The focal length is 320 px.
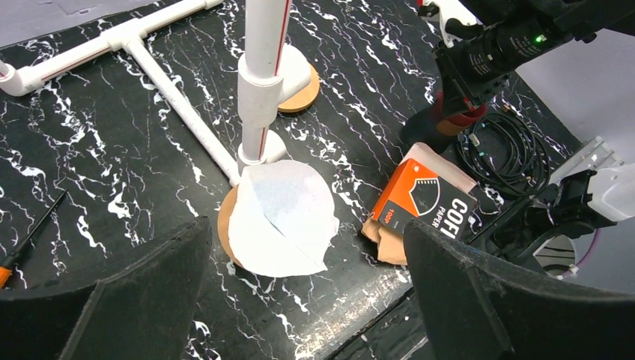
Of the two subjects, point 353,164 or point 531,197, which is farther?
point 531,197

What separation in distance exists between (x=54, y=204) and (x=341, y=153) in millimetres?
457

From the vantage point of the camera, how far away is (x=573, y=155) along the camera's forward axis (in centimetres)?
68.5

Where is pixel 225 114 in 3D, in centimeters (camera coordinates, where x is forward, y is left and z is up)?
(57.0, 15.3, 12.1)

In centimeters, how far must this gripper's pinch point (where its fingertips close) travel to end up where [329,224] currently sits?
15.2

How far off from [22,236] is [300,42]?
0.565m

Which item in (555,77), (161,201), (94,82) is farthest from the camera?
(555,77)

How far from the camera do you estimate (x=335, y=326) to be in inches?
19.21

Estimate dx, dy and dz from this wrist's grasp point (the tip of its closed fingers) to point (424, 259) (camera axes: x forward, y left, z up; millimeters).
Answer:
(-27, -45, -11)

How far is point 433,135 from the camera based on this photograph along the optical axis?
0.560 meters

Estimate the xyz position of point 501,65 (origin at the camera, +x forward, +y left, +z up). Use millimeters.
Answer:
(379, -224, 139)

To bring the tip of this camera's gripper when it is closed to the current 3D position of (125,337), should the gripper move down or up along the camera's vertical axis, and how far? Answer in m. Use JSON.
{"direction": "down", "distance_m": 0.021}

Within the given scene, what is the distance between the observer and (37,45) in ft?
1.803

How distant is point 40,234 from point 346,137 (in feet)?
1.635

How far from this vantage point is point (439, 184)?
0.538 metres

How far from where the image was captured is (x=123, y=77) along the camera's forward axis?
1.833 feet

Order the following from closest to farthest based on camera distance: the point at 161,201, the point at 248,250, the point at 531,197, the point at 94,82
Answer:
the point at 248,250, the point at 161,201, the point at 94,82, the point at 531,197

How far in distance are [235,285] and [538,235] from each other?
0.540 metres

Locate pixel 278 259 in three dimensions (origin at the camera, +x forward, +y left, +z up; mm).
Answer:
(285, 29, -67)

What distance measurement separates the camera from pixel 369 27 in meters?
0.699

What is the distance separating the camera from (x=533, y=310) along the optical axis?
6.3 cm

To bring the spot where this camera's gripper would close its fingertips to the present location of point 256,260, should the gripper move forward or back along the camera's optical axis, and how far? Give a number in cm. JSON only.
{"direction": "forward", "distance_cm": 13.3}

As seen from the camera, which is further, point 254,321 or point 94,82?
point 94,82

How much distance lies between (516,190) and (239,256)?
562 mm

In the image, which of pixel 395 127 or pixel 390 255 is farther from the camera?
pixel 395 127

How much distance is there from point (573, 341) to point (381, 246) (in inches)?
17.84

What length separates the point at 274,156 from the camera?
0.389 m
